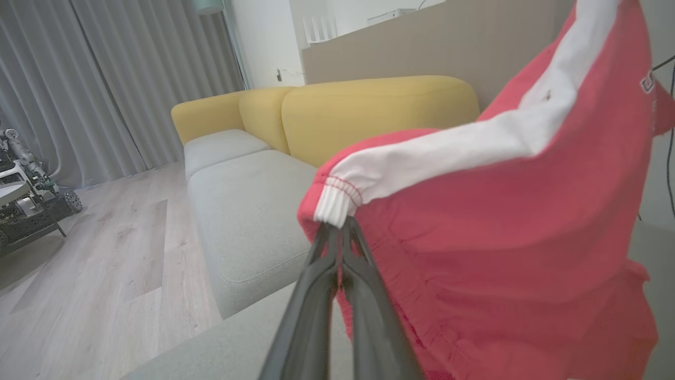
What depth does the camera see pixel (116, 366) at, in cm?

76.2 centimetres

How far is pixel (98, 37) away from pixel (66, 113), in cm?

75.6 centimetres

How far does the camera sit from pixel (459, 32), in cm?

76.7 centimetres

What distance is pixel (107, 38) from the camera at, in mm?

2275 millimetres

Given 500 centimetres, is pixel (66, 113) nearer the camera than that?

yes

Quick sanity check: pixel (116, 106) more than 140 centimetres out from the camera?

yes

